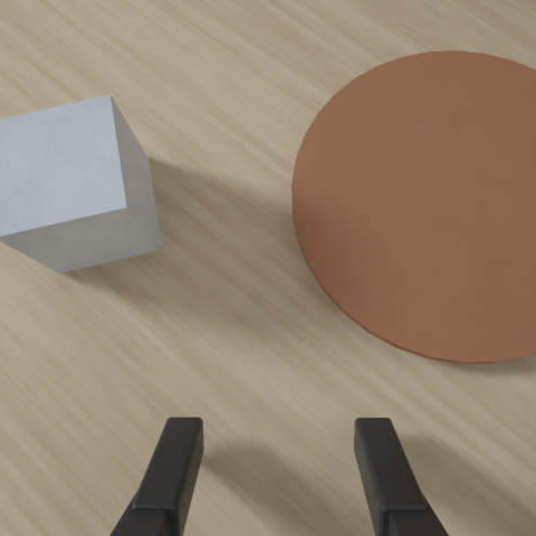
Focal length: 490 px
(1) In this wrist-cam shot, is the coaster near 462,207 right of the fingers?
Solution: yep
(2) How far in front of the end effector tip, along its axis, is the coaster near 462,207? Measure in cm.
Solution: Something like 2.7 cm.
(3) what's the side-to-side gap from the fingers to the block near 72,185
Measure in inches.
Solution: Should be 1.9 in to the left.
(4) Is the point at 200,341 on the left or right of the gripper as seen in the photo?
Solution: From what I can see, left.
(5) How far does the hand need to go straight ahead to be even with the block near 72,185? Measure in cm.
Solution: 0.6 cm in the pointing direction.
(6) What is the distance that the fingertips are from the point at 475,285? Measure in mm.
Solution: It measures 63 mm.
